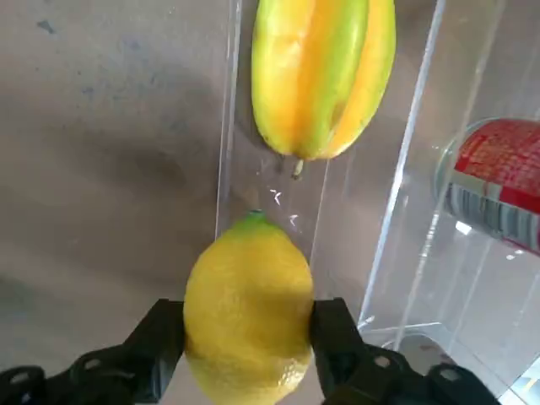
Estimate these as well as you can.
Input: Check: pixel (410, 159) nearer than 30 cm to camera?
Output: Yes
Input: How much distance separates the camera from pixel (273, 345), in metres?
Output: Approximately 0.119 m
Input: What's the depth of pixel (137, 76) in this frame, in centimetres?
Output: Approximately 17.6 cm
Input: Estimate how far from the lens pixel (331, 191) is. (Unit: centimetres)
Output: Approximately 23.4 cm
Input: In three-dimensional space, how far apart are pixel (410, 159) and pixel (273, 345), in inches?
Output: Approximately 7.2 in
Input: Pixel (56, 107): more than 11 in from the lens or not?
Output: No
